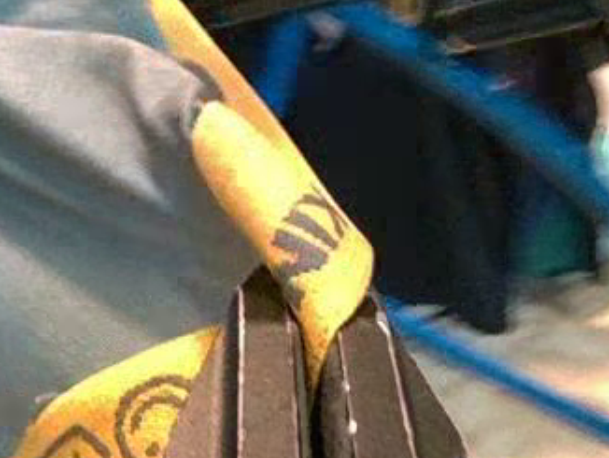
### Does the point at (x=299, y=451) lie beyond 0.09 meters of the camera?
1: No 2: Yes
1

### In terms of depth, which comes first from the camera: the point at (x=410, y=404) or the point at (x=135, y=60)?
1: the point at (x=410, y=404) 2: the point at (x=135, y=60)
1

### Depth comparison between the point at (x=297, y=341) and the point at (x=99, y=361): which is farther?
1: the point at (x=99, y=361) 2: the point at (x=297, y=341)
1

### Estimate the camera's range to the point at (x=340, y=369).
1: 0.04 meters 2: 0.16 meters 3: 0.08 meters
3

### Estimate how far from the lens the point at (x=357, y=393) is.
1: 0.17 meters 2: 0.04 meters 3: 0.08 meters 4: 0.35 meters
3

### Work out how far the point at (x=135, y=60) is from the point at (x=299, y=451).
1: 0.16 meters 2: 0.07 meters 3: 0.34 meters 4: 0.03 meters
2

